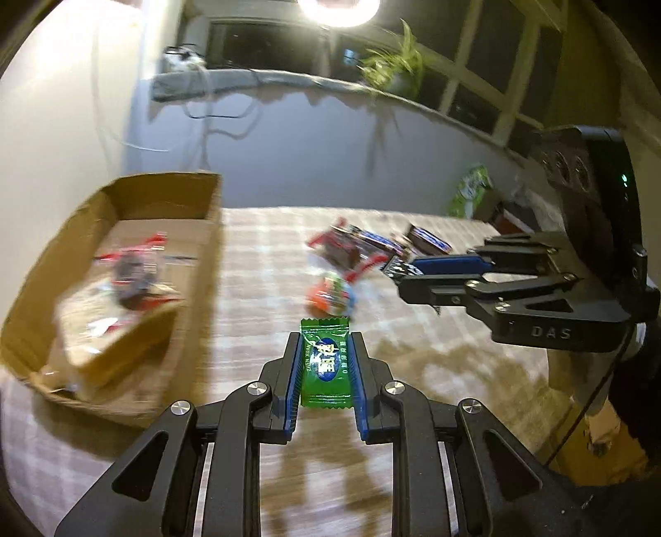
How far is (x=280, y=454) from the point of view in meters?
0.131

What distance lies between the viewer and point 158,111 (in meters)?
0.446

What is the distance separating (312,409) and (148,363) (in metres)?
0.125

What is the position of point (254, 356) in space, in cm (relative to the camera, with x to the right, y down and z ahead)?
(-5.5, 6.3, 18.3)

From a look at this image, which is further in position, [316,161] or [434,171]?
[434,171]

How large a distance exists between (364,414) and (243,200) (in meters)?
0.747

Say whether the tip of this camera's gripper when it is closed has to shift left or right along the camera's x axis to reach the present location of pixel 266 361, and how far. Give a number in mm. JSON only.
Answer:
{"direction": "left", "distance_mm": 45}

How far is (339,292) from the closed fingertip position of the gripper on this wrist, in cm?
9.9

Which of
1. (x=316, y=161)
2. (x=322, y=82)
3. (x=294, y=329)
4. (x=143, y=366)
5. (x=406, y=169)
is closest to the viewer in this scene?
(x=143, y=366)

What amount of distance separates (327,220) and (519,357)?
31.1 cm

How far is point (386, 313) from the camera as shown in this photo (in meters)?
0.244

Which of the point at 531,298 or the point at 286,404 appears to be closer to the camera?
the point at 286,404

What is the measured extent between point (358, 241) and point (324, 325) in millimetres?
155

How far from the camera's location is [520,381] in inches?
7.98

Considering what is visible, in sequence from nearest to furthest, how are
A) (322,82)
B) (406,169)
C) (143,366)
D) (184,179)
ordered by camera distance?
(143,366) → (184,179) → (322,82) → (406,169)

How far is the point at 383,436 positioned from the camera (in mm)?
65

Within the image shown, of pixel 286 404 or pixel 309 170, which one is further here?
pixel 309 170

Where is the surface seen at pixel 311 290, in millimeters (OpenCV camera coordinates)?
(-14, 15, 247)

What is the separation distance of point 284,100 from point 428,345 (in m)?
0.650

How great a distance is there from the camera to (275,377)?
86 mm

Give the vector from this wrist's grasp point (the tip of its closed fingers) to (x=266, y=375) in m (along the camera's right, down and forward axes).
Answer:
(-0.022, 0.003, -0.043)

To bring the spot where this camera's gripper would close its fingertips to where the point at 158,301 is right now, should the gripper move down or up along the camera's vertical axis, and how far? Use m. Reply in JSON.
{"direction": "up", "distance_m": 0.019}

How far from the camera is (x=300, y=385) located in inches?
3.75

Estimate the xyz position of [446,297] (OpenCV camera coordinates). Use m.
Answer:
(0.066, 0.012, 0.128)

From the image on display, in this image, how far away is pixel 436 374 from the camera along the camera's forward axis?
20.0 cm

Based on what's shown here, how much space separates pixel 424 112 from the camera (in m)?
0.660

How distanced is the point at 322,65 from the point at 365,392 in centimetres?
85.9
